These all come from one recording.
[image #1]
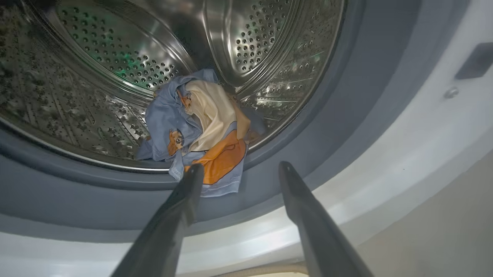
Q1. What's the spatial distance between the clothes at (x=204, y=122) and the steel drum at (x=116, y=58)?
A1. It's about 28.3 centimeters.

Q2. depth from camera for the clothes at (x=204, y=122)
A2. About 26.8 centimeters.

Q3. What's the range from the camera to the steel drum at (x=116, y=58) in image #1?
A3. Around 38.7 centimeters.

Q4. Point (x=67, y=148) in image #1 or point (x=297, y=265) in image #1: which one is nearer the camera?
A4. Point (x=67, y=148) in image #1 is in front.

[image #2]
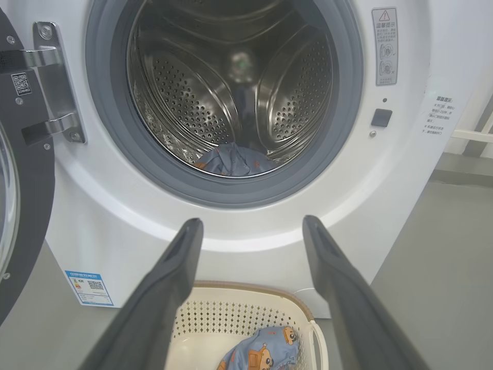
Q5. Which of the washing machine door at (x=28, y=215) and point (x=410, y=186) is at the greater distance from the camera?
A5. I'd go with point (x=410, y=186).

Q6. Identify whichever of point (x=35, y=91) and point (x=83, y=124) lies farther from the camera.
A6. Point (x=83, y=124), by depth.

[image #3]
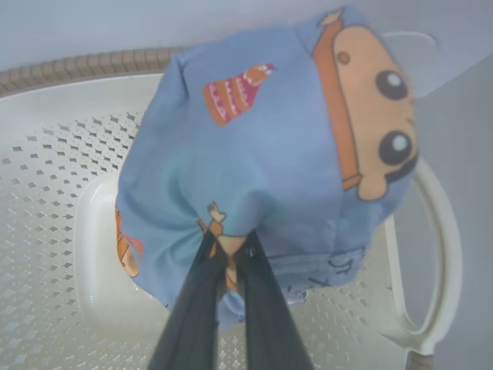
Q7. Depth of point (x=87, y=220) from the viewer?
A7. Depth: 23.8 centimeters.

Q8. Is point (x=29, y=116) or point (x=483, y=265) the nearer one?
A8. Point (x=29, y=116) sits closer.

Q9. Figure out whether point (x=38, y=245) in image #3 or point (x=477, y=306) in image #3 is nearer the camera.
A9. Point (x=38, y=245) in image #3 is in front.

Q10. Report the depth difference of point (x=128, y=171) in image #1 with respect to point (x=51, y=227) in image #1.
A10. It's 8.0 centimeters farther away.

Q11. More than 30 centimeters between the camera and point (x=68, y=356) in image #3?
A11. No.

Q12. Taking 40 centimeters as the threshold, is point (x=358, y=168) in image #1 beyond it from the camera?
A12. No.

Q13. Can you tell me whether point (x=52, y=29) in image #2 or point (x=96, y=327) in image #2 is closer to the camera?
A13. I'd say point (x=52, y=29) in image #2.

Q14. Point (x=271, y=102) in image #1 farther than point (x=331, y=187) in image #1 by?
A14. by 27.0 centimeters

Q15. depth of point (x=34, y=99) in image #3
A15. The depth is 13.7 centimeters.

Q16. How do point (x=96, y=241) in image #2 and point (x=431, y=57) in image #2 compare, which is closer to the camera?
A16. Closer: point (x=431, y=57) in image #2

